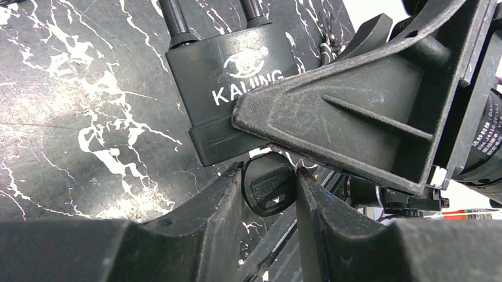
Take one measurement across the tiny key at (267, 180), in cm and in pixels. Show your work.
Physical span ~ 2.6 cm
Opposite edges: (259, 155), (278, 213)
Apparent span = sqrt((278 - 259)**2 + (213 - 155)**2) = 61 px
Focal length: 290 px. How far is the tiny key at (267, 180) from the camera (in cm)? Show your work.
Distance = focal length * physical span / apparent span = 290 * 2.6 / 61 = 12.4 cm
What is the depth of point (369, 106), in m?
0.122
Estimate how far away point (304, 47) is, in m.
0.469
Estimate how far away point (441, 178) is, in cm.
12.2
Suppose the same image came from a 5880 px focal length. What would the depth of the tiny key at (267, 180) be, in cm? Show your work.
Distance = focal length * physical span / apparent span = 5880 * 2.6 / 61 = 250.6 cm
